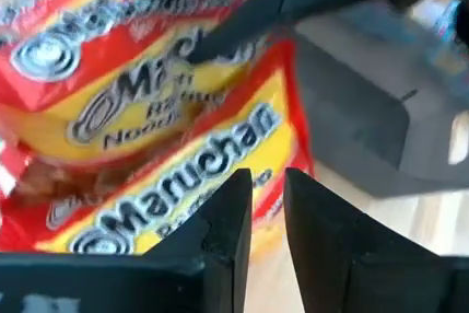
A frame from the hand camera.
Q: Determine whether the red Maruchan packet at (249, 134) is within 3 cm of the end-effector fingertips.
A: No.
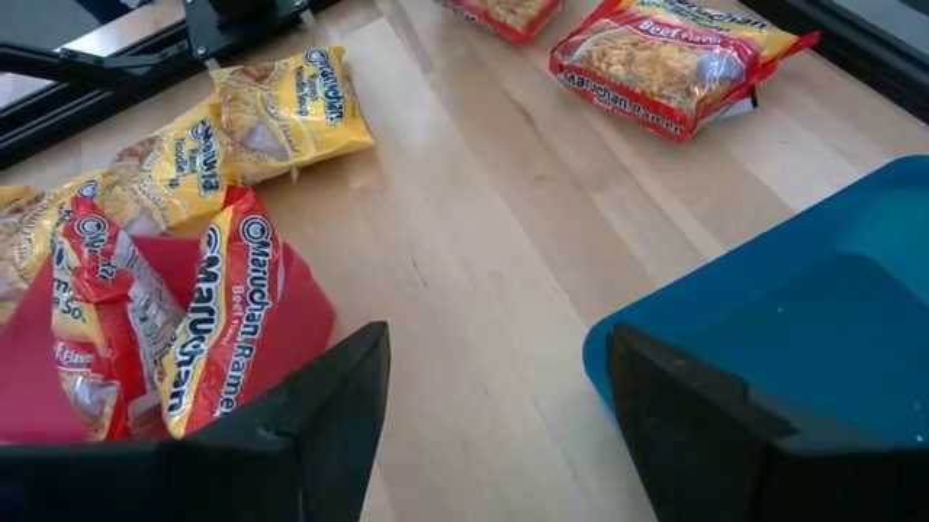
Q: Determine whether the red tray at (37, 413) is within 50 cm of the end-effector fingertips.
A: Yes.
